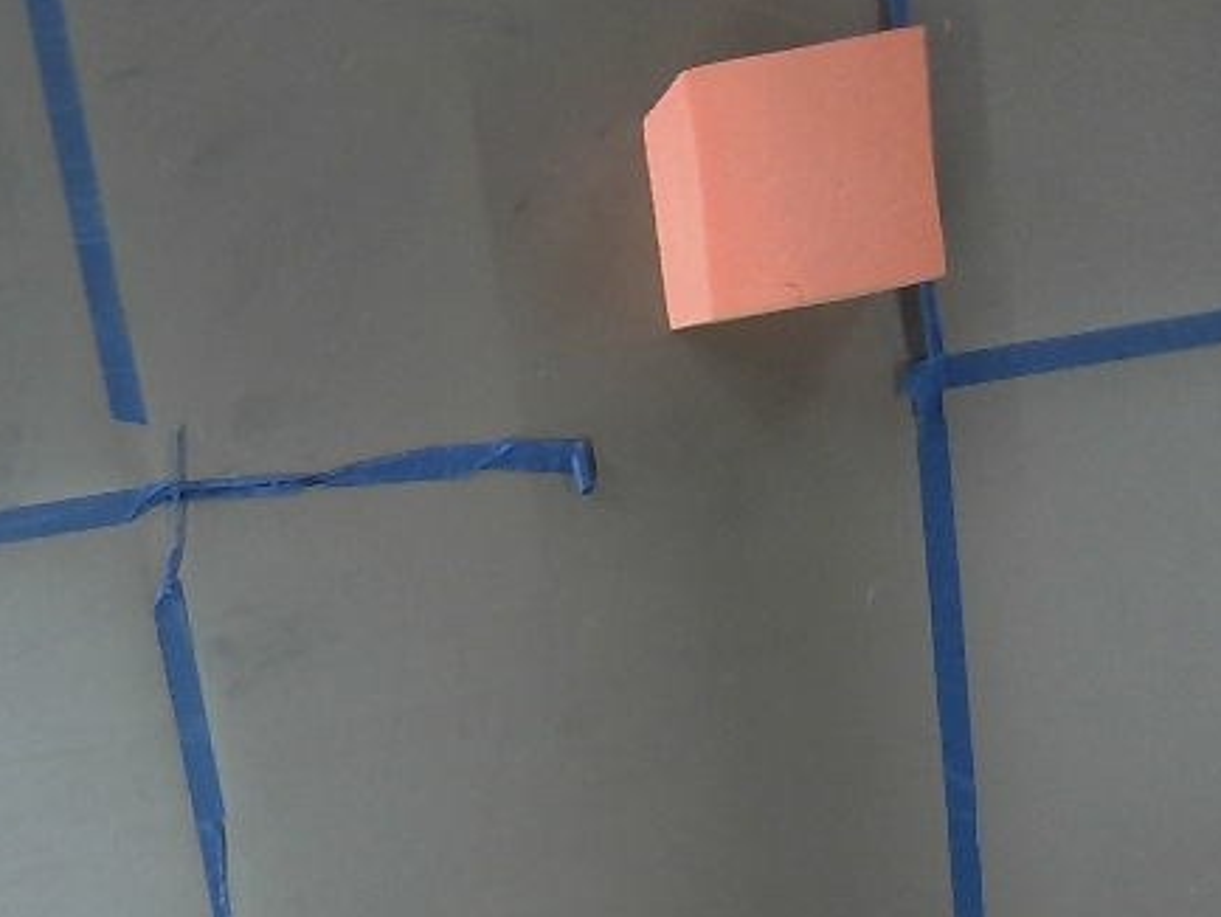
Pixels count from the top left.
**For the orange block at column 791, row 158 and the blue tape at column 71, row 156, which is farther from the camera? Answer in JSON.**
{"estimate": "blue tape"}

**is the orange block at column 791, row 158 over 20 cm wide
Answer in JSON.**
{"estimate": false}

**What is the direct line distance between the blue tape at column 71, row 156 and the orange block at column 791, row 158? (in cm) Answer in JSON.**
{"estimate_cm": 20.3}

